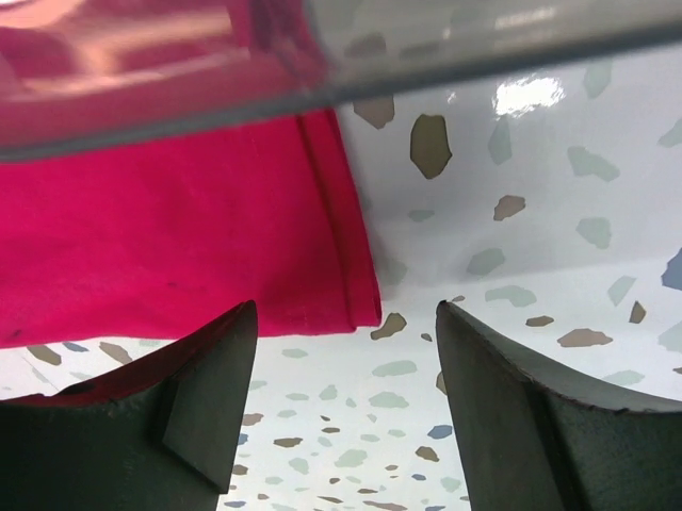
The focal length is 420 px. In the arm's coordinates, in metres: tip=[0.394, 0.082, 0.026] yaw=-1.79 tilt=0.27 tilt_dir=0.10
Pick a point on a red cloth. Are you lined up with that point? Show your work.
Red cloth: pixel (141, 240)
Spot straight below the gripper: (348, 291)
Error right in the picture ~ -0.076 m
Error up in the picture ~ 0.019 m
Picture right, in the arm's axes = (cos(yaw), sin(yaw)) = (cos(-1.79), sin(-1.79)) = (-0.217, -0.976)
Picture up, in the arm's axes = (-sin(yaw), cos(yaw)) = (0.976, -0.217)
Move = error right * picture right + error up * picture up = -0.076 * (-0.217, -0.976) + 0.019 * (0.976, -0.217) = (0.035, 0.070) m
Goal = tip + move = (0.394, 0.082) + (0.035, 0.070) = (0.429, 0.152) m
Length of the move = sqrt(0.035**2 + 0.070**2) = 0.078 m
Lined up (within 0.02 m)? 0.078 >= 0.02, so no
